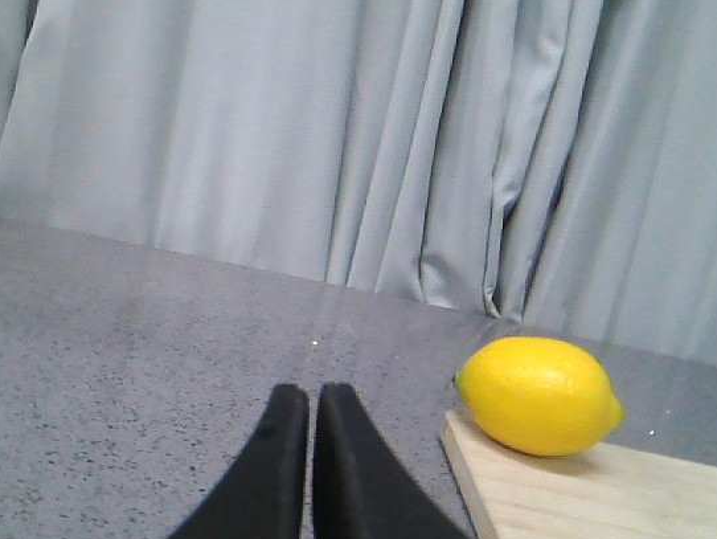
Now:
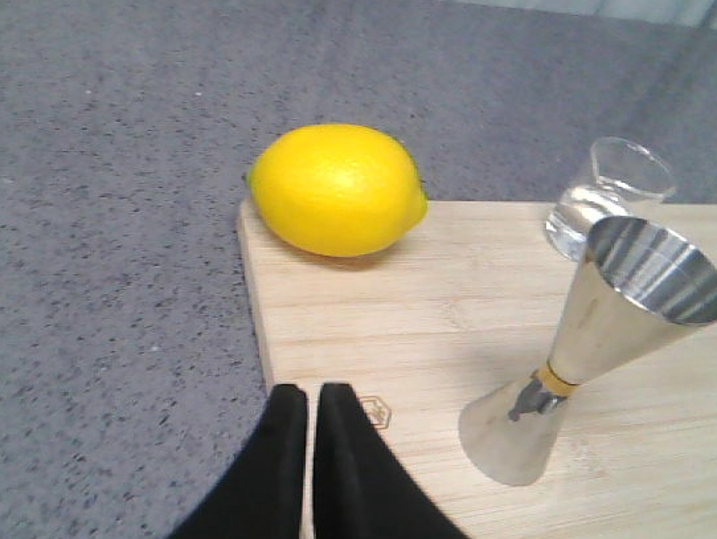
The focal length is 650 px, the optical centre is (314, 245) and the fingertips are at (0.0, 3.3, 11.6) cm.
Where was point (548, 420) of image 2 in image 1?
out of view
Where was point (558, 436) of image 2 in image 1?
out of view
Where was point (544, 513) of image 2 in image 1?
out of view
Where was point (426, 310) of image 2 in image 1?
[632, 515]
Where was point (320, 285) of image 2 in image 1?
[527, 474]
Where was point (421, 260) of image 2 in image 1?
[621, 481]
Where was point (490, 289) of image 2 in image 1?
[695, 517]
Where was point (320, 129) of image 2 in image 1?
[521, 339]
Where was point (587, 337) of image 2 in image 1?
out of view
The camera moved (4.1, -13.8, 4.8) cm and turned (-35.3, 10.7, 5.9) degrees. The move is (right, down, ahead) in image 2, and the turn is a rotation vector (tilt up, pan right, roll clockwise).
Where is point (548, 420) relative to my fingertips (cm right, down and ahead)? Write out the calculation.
Match in image 1: out of view, so can't triangulate
Estimated depth ~ 26.3 cm
Right of the camera = (x - centre x) * depth / focal length = (548 - 314) * 26.3 / 650 = 9.5 cm
Down from the camera = (y - centre y) * depth / focal length = (420 - 245) * 26.3 / 650 = 7.1 cm
Offset = (right, down, depth) - fingertips = (9.5, 7.1, 26.3) - (0.0, 3.3, 11.6) = (9.5, 3.8, 14.7) cm
If I closed now, would that point be between the fingertips? no
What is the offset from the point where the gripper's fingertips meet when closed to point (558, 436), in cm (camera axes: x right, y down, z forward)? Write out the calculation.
Match in image 1: out of view, so can't triangulate
Estimated depth ~ 29.9 cm
Right of the camera ~ 11.1 cm
Down from the camera ~ 8.7 cm
Offset = (right, down, depth) - fingertips = (11.1, 8.7, 29.9) - (0.0, 3.3, 11.6) = (11.1, 5.4, 18.3) cm
If I closed now, would that point be between the fingertips? no
